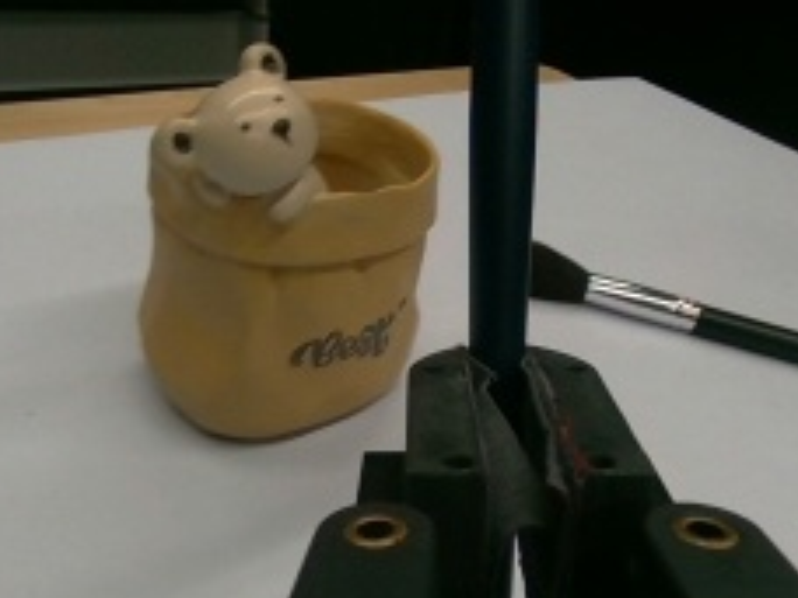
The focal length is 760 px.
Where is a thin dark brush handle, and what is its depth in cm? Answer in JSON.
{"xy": [722, 326], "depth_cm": 30.3}
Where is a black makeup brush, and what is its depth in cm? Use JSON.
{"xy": [565, 281], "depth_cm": 30.6}
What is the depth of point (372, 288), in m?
0.21
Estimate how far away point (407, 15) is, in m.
2.13
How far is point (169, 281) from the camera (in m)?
0.20
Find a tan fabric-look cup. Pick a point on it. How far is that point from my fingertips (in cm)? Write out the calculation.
Where the fingertips would meet: pixel (485, 429), depth ~ 11.4 cm
Tan fabric-look cup: pixel (278, 302), depth ~ 19.3 cm
Ahead = object depth - fingertip depth = 19.3 - 11.4 = 7.9 cm
Right of the fingertips ~ -4.6 cm
Down from the fingertips ~ -2.7 cm
Total distance = sqrt(ahead**2 + right**2 + down**2) = sqrt(7.9**2 + (-4.6)**2 + (-2.7)**2) = 9.5 cm
